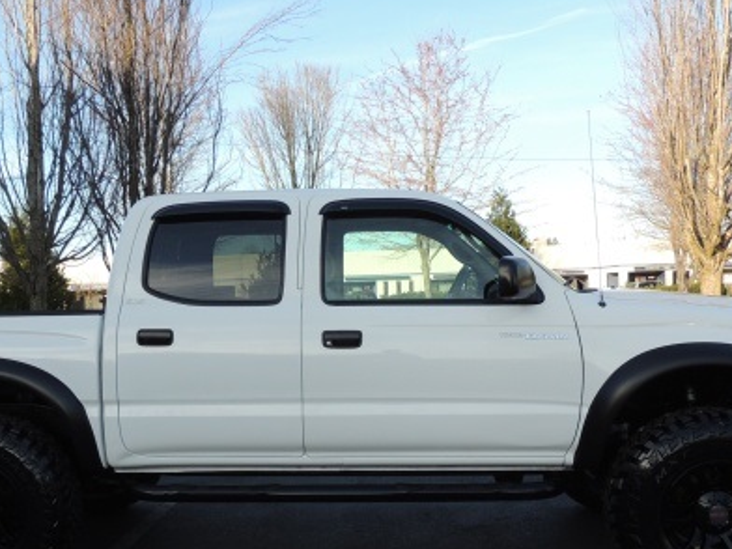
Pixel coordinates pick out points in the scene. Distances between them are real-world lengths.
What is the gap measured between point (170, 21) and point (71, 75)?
68.6 inches

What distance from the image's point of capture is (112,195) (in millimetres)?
11295

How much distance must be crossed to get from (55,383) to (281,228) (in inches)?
52.9

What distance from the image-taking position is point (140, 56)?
1127 centimetres

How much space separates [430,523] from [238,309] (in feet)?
7.30

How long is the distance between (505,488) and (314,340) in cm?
117

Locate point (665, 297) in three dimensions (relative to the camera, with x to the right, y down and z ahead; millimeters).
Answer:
(1457, 123, 4078)

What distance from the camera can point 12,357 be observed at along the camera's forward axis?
377cm

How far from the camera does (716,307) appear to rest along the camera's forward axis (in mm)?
3939

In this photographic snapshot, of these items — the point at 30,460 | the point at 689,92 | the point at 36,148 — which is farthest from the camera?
the point at 689,92

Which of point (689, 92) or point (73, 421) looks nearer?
point (73, 421)

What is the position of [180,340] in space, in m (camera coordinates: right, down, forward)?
(-0.89, 0.32, 3.76)

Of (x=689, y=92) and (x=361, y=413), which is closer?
(x=361, y=413)

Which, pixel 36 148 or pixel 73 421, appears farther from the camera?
pixel 36 148

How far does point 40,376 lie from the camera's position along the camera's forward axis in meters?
3.75

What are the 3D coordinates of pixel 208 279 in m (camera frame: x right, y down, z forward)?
(-0.79, 0.02, 3.98)

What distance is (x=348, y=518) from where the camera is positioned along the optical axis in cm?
531

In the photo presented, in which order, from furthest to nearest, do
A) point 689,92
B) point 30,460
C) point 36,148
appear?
1. point 689,92
2. point 36,148
3. point 30,460

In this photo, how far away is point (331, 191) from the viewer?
164 inches

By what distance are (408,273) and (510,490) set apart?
3.80ft

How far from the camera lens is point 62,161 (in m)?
10.6

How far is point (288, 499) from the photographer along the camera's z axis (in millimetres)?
3747

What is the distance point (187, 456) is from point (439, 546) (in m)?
1.75
